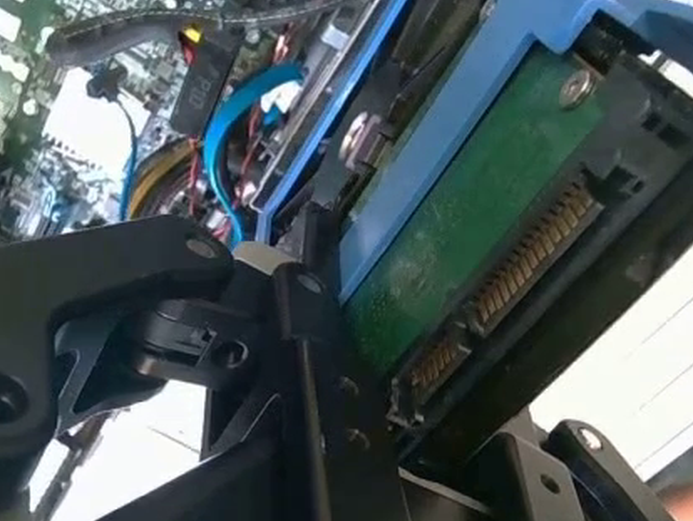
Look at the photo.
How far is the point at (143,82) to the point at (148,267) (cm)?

28.2 cm

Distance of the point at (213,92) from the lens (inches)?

6.0 in

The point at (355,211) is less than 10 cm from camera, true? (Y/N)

N

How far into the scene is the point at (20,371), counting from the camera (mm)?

69 mm

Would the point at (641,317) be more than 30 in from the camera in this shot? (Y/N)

N

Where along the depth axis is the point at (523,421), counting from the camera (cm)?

11.9 cm

